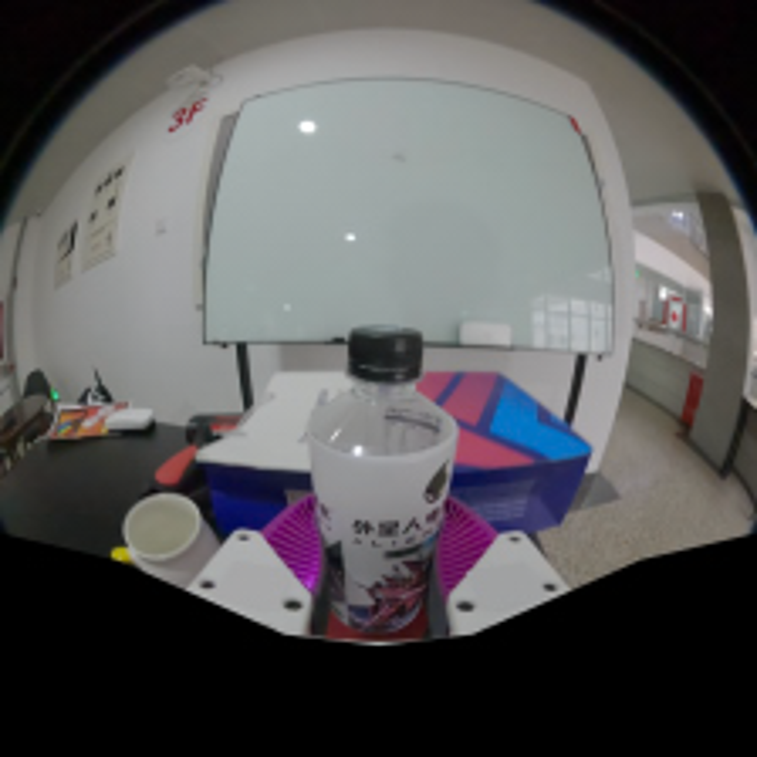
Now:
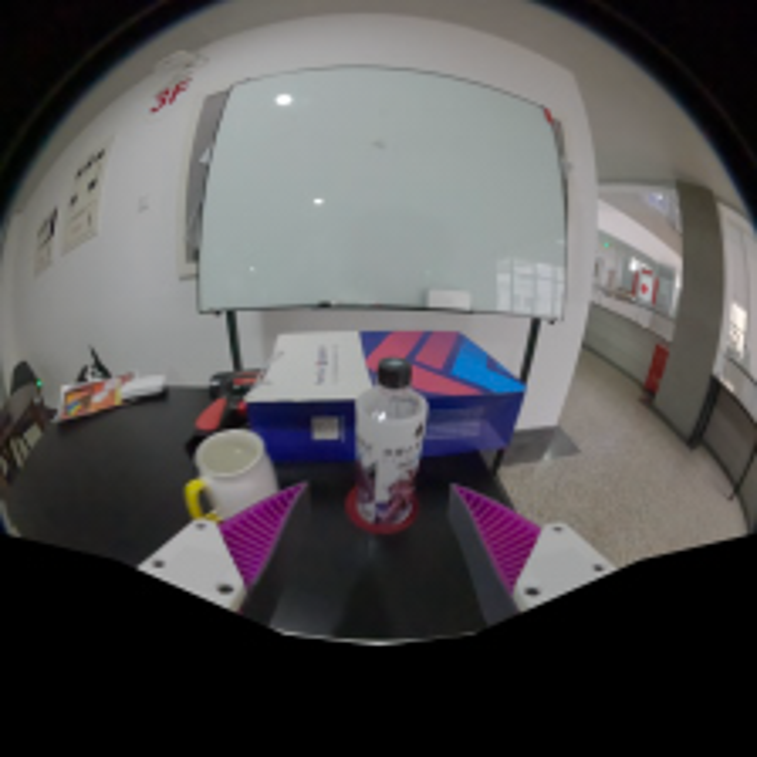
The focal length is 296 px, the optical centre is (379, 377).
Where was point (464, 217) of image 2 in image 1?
[500, 237]
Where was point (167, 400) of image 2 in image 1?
[153, 436]
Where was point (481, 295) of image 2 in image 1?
[519, 331]
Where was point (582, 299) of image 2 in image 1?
[625, 332]
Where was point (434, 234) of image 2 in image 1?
[466, 258]
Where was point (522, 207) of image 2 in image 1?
[562, 225]
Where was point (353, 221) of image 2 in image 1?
[372, 243]
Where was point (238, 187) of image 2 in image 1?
[246, 207]
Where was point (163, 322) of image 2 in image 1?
[180, 353]
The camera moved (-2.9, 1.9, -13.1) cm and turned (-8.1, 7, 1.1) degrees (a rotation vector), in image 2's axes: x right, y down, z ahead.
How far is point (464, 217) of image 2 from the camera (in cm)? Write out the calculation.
In image 1: (500, 237)
Lens distortion: too large to triangulate
Depth by eye ≈ 76.0 cm
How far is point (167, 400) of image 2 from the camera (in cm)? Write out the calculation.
In image 1: (153, 436)
Lens distortion: too large to triangulate
Depth by eye ≈ 52.2 cm
